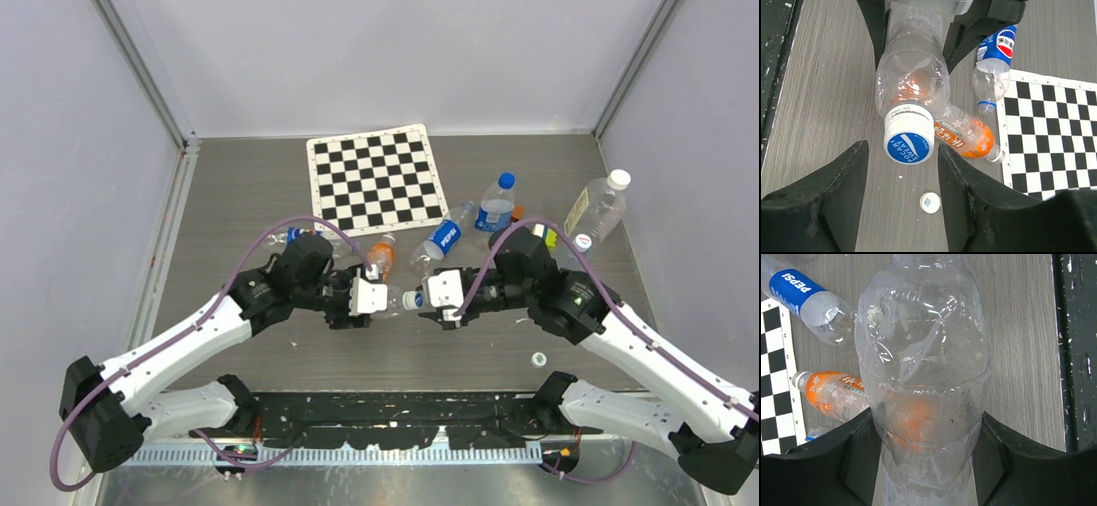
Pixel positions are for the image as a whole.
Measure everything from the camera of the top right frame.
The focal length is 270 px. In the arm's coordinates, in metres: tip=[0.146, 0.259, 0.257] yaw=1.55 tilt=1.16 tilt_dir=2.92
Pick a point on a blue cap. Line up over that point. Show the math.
Blue cap: at (909, 143)
Spot straight below the gripper: (899, 149)
Gap right in the image ≈ 0.004 m
Gap up in the image ≈ 0.003 m
Image right, in the arm's axes = (cos(yaw), sin(yaw)) = (cos(1.55), sin(1.55)) = (0.021, 1.000)
Image up, in the arm's axes = (-sin(yaw), cos(yaw)) = (-1.000, 0.021)
Move = gap right × image right + gap up × image up = 0.004 × (0.021, 1.000) + 0.003 × (-1.000, 0.021) = (-0.003, 0.004) m
Goal = tip + move = (0.146, 0.259) + (-0.003, 0.004) = (0.143, 0.263) m
Distance to move = √((-0.003)² + 0.004²) = 0.005 m
Lined up before moving (within 0.02 m)? 0.005 < 0.02, so yes
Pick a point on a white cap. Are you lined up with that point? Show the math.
White cap: at (929, 201)
Spot straight below the gripper: (899, 149)
Gap right in the image ≈ 0.150 m
Gap up in the image ≈ -0.047 m
Image right, in the arm's axes = (cos(yaw), sin(yaw)) = (cos(1.55), sin(1.55)) = (0.021, 1.000)
Image up, in the arm's axes = (-sin(yaw), cos(yaw)) = (-1.000, 0.021)
Move = gap right × image right + gap up × image up = 0.150 × (0.021, 1.000) + (-0.047) × (-1.000, 0.021) = (0.050, 0.149) m
Goal = tip + move = (0.146, 0.259) + (0.050, 0.149) = (0.196, 0.408) m
Distance to move = √(0.050² + 0.149²) = 0.157 m
Lined up (within 0.02 m)? 0.157 ≥ 0.02, so no
